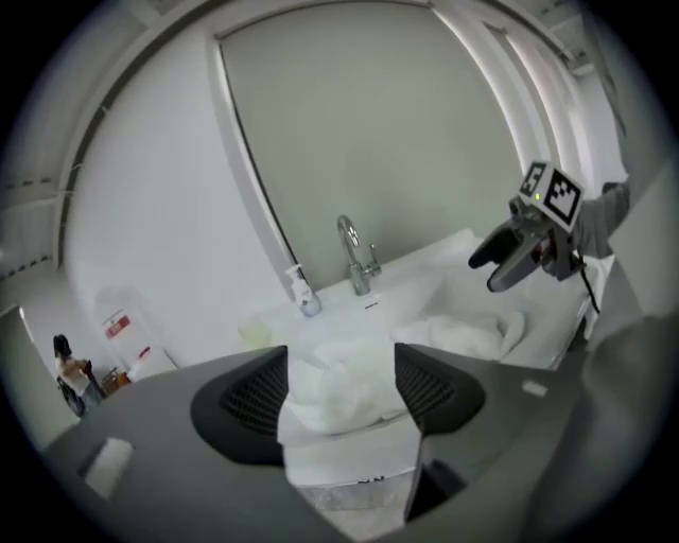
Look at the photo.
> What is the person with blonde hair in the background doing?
The person in the background has dark hair, not blonde, and appears to be standing or sitting off to the left.
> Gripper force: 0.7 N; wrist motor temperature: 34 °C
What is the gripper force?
The gripper force is 0.7 N.
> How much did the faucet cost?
Can't tell from the photo.
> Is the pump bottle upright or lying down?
The pump bottle is standing upright.
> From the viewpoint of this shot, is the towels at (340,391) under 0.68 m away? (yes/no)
yes
